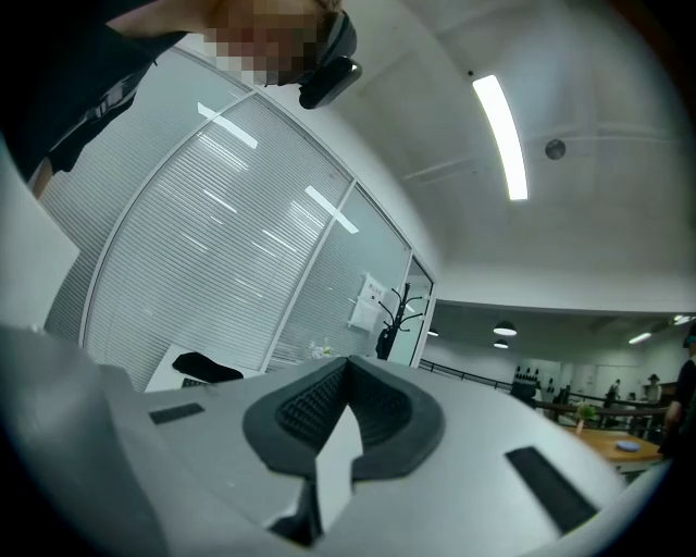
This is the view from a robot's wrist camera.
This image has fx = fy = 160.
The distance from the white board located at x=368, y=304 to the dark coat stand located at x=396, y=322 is 29.6 cm.
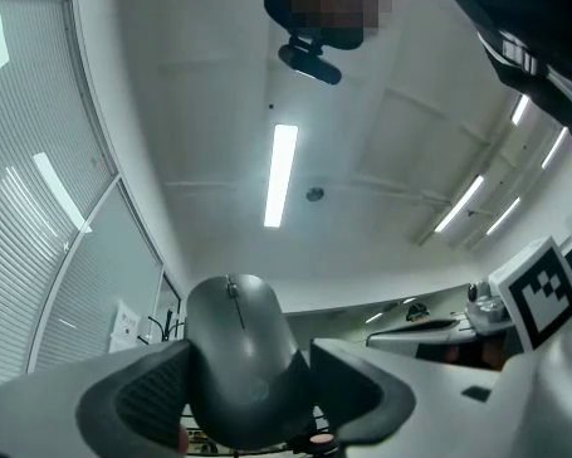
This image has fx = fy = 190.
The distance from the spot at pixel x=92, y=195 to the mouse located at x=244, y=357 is 121.4 cm.
